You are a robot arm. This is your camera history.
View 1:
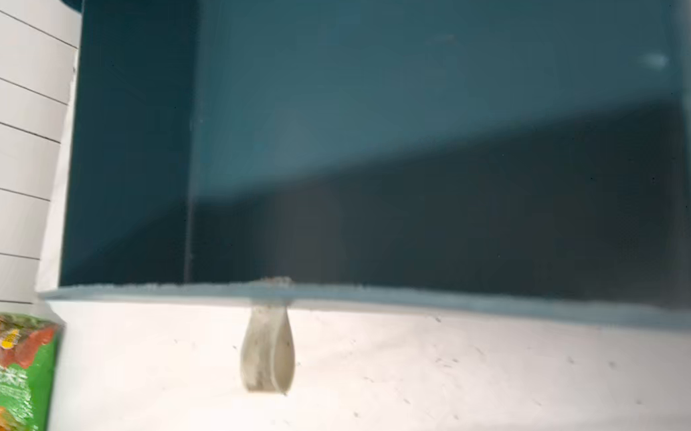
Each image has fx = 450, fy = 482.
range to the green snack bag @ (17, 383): 43 cm.
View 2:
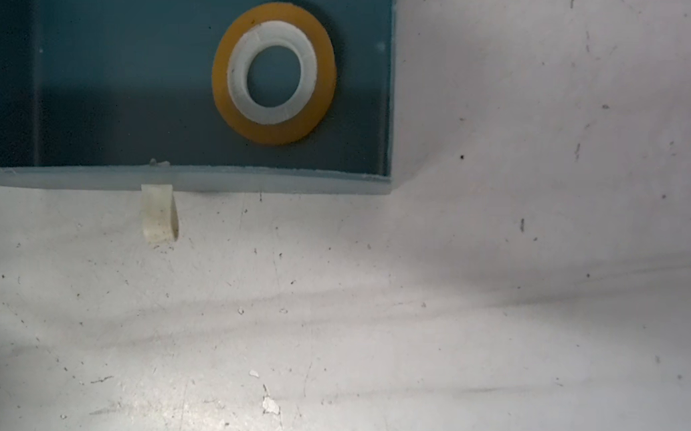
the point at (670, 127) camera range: 19 cm.
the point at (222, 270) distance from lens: 20 cm.
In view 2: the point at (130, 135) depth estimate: 21 cm.
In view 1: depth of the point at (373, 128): 15 cm.
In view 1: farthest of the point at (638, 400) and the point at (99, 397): The point at (99, 397).
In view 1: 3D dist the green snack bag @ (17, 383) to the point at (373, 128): 50 cm.
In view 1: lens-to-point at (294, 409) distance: 25 cm.
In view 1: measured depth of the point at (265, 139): 18 cm.
